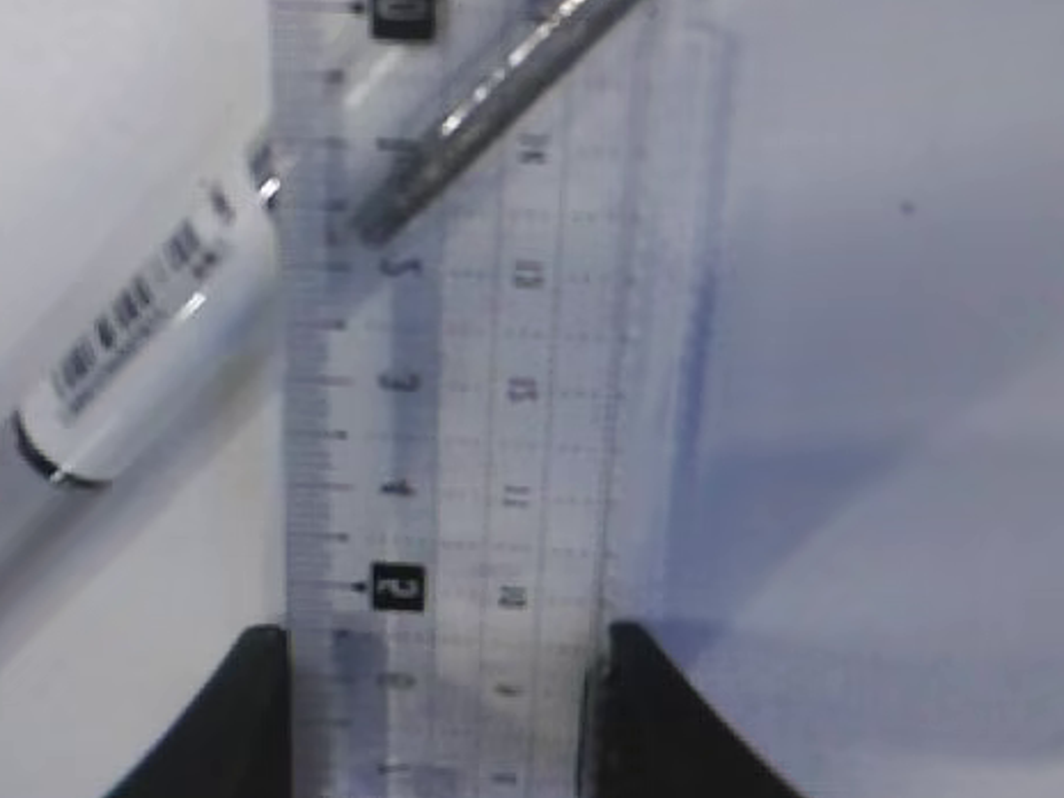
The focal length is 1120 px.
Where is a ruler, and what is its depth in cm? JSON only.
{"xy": [484, 363], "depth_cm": 9.9}
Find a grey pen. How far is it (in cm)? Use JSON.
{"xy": [191, 306], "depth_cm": 9.9}
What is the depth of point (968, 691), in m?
0.118
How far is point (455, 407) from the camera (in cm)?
10.0
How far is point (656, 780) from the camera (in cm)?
8.6
